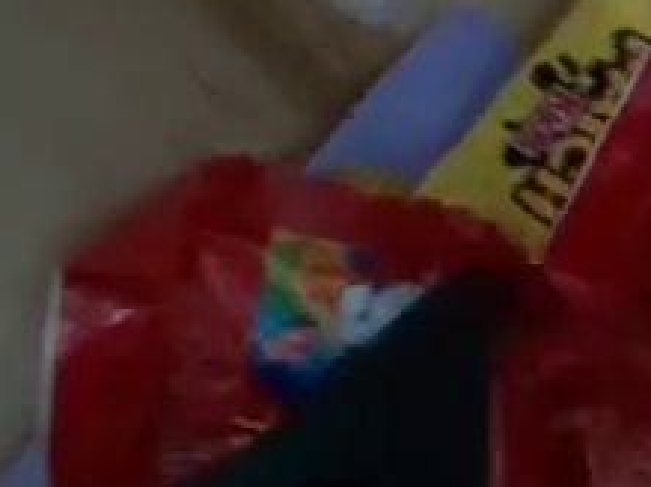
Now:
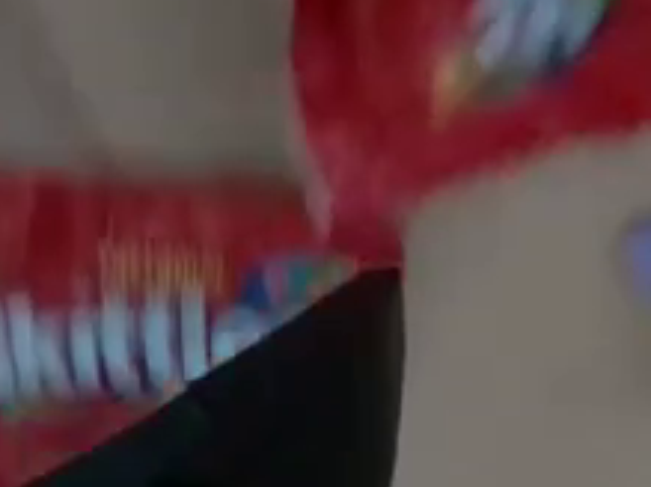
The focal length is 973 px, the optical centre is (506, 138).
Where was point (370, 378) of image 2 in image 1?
on the gripper
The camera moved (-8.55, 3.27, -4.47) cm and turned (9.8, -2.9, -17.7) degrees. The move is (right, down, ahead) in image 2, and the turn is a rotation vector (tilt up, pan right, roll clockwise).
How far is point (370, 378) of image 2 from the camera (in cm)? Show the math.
In image 1: it moves with the camera, so can't triangulate
Depth ≈ 8.6 cm
